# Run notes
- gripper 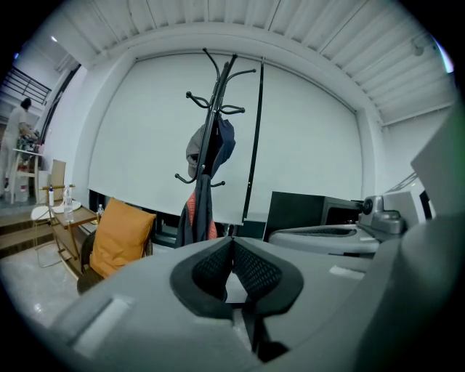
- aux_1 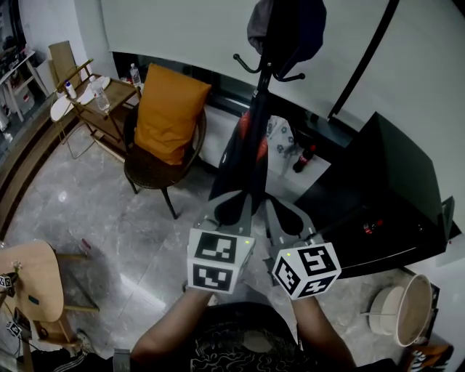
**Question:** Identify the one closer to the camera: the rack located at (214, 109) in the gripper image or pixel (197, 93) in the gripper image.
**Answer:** The rack located at (214, 109) in the gripper image.

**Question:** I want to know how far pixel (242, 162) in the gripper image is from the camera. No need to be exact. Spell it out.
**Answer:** Eighty-three centimetres.

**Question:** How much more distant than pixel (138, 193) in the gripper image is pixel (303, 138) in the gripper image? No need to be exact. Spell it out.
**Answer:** Sixteen centimetres.

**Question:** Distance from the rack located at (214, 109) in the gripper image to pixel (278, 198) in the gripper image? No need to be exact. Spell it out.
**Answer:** Fifty-five centimetres.

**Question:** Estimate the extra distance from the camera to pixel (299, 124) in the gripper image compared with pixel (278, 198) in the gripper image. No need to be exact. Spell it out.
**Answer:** Thirty-one centimetres.

